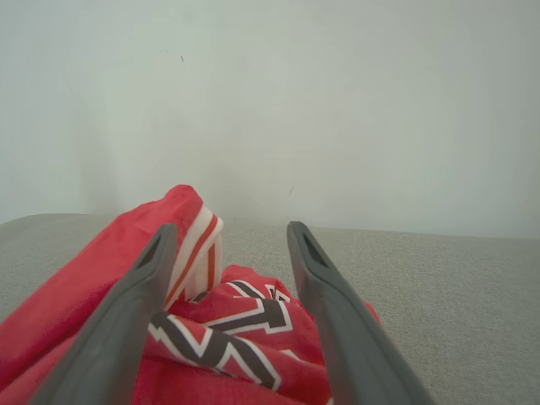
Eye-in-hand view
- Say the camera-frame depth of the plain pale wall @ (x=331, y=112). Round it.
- 0.46 metres
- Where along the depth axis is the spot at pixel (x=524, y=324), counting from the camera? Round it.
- 0.22 metres
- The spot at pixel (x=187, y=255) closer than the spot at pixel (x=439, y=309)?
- yes
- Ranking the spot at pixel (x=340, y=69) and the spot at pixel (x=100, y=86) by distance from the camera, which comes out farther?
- the spot at pixel (x=100, y=86)
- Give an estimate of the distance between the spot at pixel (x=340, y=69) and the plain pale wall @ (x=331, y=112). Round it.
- 0.06 metres
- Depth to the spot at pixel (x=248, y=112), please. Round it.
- 0.48 metres
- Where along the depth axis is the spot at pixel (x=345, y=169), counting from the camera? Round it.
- 0.49 metres
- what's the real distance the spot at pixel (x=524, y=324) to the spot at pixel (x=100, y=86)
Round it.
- 0.69 metres
